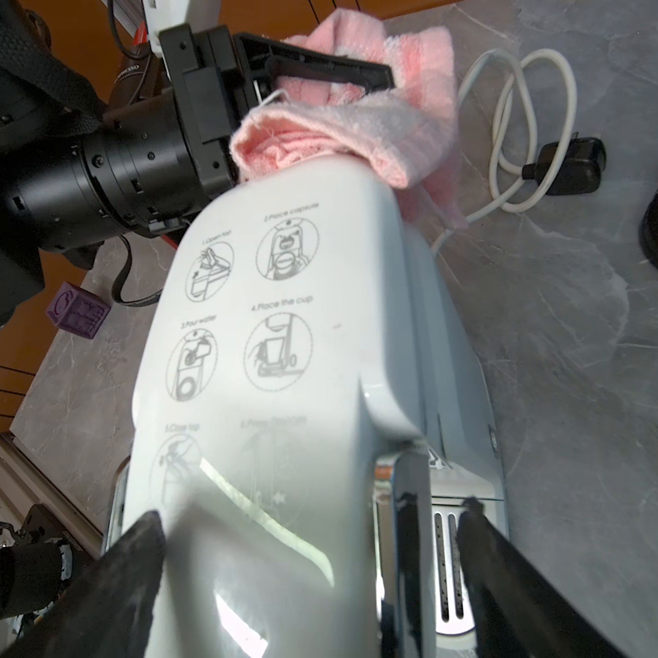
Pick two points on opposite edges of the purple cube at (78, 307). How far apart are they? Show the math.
True size ≈ 6.1 cm
Edges: (67, 330), (87, 292)
Size in pixels = √((87 − 67)² + (330 − 292)²) = 43 px
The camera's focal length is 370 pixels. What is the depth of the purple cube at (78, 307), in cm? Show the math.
Distance = focal length × true size ÷ size in pixels = 370 × 6.1 ÷ 43 = 52.5 cm
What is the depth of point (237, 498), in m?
0.093
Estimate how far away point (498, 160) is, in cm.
35.9
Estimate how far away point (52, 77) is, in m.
0.160
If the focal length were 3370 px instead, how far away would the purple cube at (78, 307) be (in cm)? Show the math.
Distance = focal length × true size ÷ size in pixels = 3370 × 6.1 ÷ 43 = 478.1 cm
